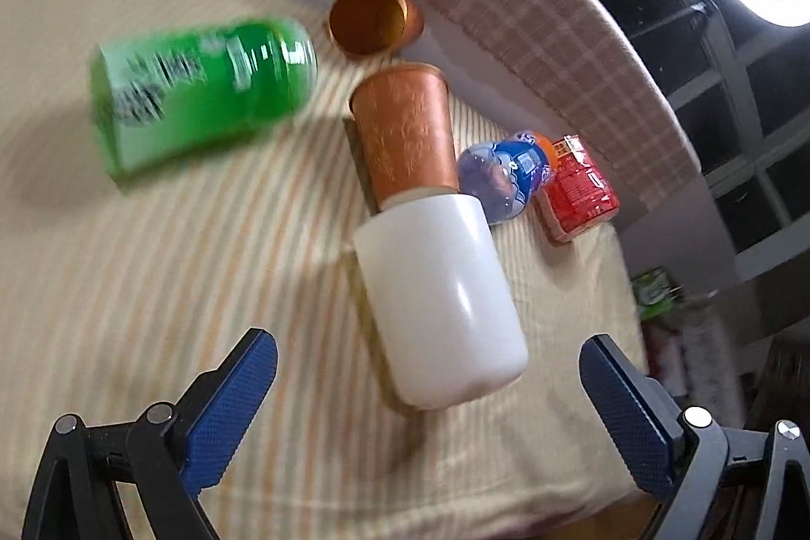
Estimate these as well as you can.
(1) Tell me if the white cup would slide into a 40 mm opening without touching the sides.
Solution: No
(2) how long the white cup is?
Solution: 98 mm end to end.
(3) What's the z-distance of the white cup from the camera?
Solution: About 171 mm.
